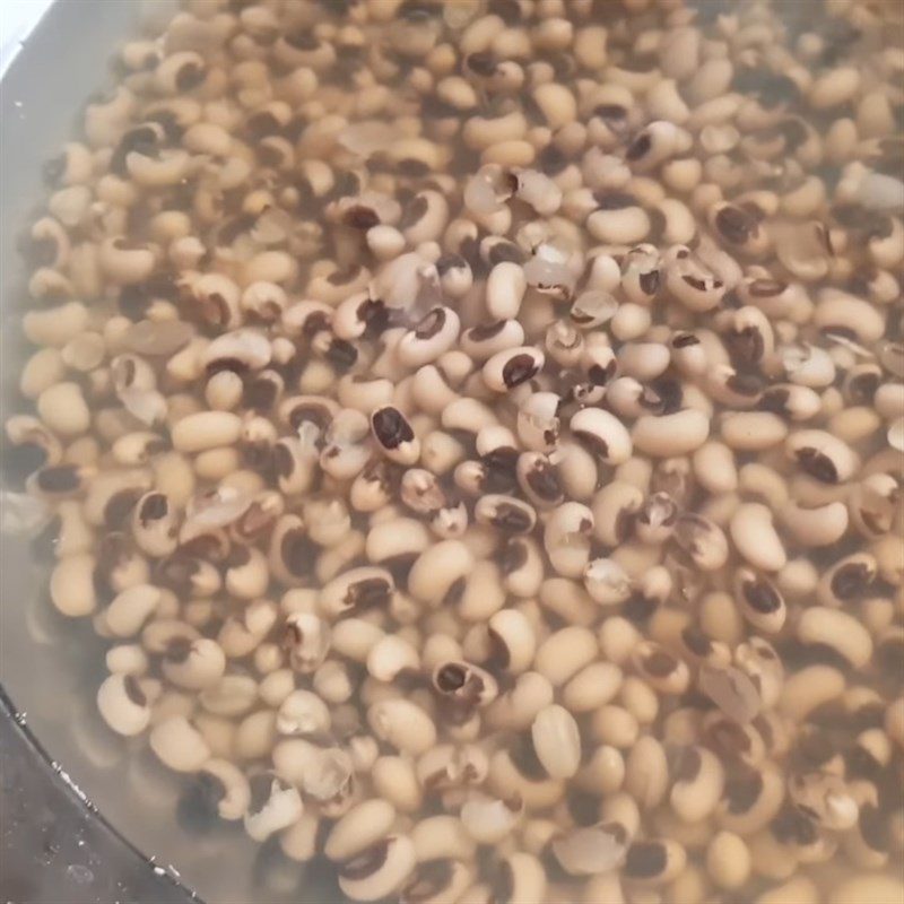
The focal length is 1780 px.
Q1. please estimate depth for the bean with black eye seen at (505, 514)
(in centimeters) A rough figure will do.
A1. Looks like 26 cm.

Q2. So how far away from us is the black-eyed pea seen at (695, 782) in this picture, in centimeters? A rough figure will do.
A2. It's 24 cm away.

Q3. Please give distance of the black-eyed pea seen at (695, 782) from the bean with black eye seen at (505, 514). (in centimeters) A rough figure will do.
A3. It comes to 5 cm.

